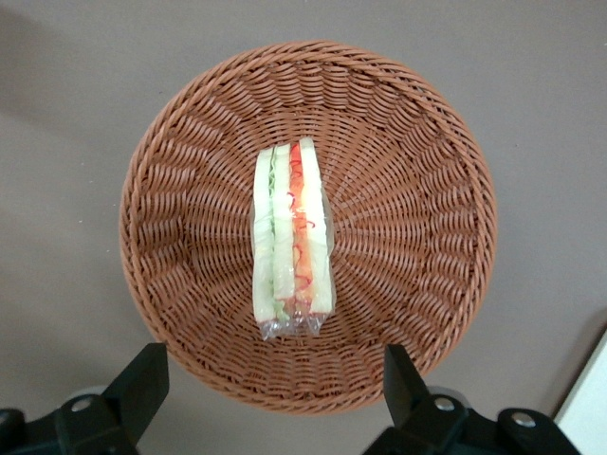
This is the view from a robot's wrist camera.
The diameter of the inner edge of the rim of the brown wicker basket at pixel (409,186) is 273 mm.
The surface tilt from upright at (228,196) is 84 deg.
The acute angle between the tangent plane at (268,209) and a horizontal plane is 43 deg.
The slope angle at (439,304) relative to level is 63 deg.
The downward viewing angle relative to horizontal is 84 deg.
